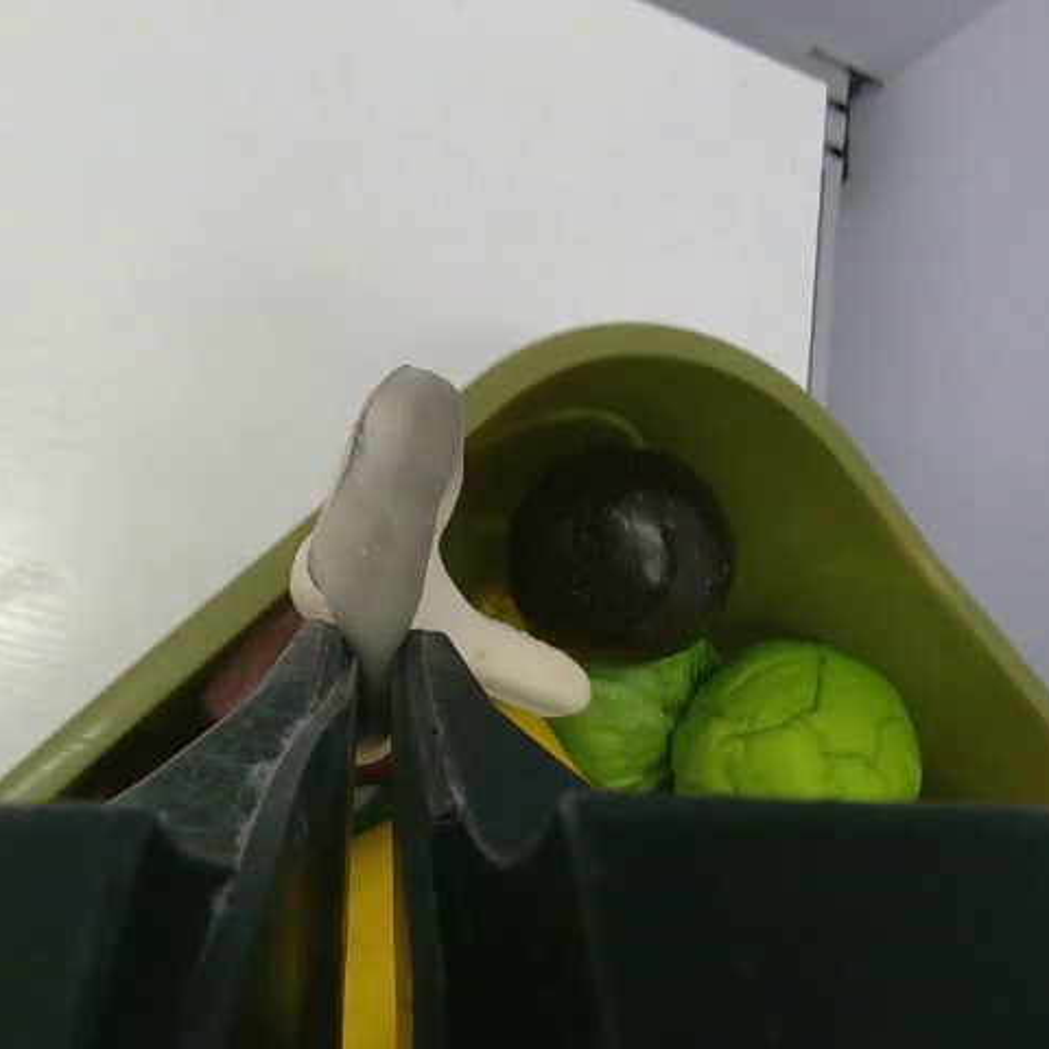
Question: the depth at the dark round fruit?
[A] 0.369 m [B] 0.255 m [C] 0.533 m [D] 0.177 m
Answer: B

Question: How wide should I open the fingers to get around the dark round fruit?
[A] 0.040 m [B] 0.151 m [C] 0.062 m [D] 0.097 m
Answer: C

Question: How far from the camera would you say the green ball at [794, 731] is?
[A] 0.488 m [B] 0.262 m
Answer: B

